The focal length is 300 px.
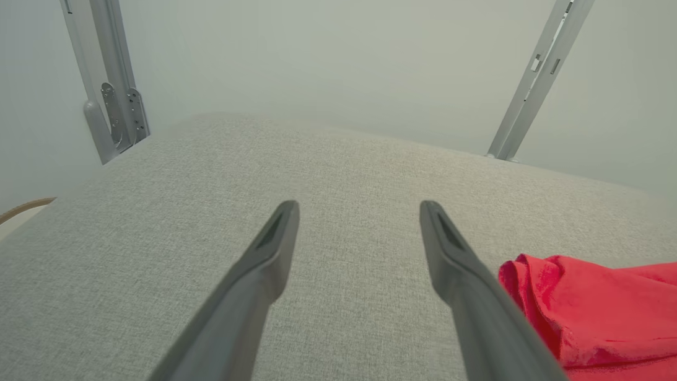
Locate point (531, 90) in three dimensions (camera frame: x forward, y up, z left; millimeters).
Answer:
(700, 241, -463)

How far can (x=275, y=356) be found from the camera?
192mm

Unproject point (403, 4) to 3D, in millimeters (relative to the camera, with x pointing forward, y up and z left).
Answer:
(635, 398, -140)

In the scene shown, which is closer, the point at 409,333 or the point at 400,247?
the point at 409,333

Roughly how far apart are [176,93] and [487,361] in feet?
3.03

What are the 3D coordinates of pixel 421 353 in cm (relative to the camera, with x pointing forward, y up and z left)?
(20.1, -11.1, -5.7)

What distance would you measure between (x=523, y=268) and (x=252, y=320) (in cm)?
24.0

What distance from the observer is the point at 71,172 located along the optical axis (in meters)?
0.67

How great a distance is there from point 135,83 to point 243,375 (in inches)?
37.75

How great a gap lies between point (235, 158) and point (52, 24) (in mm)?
546

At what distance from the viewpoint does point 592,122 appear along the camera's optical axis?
28.10 inches

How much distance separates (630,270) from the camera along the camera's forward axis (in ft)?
0.83

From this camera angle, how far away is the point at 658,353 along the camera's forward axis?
194 mm

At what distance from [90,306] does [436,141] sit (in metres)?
0.76

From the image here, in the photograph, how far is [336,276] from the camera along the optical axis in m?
0.24

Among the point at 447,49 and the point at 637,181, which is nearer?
the point at 447,49

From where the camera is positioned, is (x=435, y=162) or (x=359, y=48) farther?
(x=359, y=48)

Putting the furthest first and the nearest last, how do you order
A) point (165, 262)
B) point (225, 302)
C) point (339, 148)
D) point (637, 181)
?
point (637, 181) > point (339, 148) > point (165, 262) > point (225, 302)

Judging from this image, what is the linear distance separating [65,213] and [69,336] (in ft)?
0.46

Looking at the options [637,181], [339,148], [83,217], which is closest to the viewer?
[83,217]

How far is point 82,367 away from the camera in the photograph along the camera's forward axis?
6.92 inches

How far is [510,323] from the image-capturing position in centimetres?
6.1

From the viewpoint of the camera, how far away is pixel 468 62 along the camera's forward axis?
68.3 centimetres
